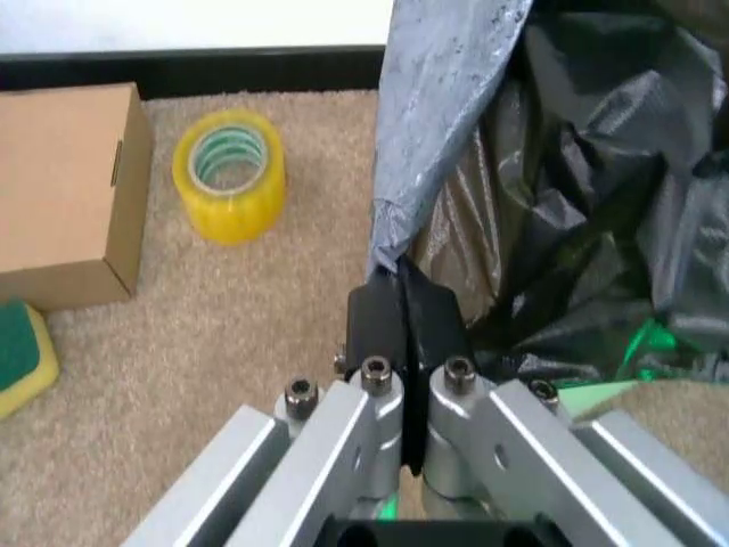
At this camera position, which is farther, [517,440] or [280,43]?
[280,43]

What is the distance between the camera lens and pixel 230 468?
6.8cm

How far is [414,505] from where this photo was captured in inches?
12.43

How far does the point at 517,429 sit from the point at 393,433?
31 millimetres

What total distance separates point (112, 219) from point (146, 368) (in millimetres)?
114

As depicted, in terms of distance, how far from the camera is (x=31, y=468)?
30.3 centimetres

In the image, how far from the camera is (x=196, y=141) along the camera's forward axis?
1.386 ft

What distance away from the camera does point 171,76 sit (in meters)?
0.490

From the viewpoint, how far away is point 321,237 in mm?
434

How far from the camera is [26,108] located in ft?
1.299

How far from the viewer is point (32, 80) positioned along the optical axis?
0.462 meters

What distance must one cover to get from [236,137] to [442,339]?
0.405m

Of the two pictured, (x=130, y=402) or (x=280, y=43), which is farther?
(x=280, y=43)

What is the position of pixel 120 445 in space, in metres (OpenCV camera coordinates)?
(-0.211, 0.110, 0.316)

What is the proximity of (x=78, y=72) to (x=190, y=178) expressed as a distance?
222 millimetres

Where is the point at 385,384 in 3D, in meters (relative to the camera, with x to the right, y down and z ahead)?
(0.006, 0.020, 0.090)

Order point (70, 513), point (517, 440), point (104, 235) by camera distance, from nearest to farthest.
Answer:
1. point (517, 440)
2. point (70, 513)
3. point (104, 235)

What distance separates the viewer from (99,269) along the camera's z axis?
343 millimetres

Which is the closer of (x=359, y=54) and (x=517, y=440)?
(x=517, y=440)

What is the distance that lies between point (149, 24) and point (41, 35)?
127 millimetres

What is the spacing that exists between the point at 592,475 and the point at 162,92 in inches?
22.82

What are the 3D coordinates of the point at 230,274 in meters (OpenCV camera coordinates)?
(-0.144, -0.002, 0.401)

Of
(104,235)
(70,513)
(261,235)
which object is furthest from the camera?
(261,235)
